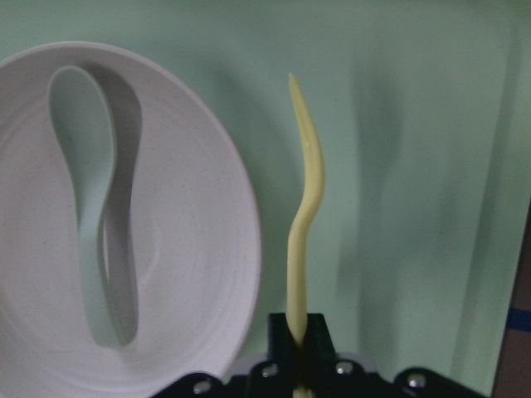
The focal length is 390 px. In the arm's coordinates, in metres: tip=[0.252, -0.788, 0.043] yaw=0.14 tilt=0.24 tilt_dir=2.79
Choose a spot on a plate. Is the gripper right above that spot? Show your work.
Plate: pixel (183, 203)
Going straight down, the gripper lands at: (306, 313)
Offset right in the image ≈ -0.063 m
Offset up in the image ≈ 0.057 m
Image right, in the arm's axes = (cos(yaw), sin(yaw)) = (cos(0.14), sin(0.14)) = (0.990, 0.140)
Image up, in the arm's axes = (-sin(yaw), cos(yaw)) = (-0.140, 0.990)
Move = offset right × image right + offset up × image up = -0.063 × (0.990, 0.140) + 0.057 × (-0.140, 0.990) = (-0.070, 0.048) m
New position = tip + move = (0.252, -0.788) + (-0.070, 0.048) = (0.182, -0.740) m
Length of the move = √((-0.070)² + 0.048²) = 0.085 m
Lined up (within 0.02 m)? 0.085 ≥ 0.02, so no
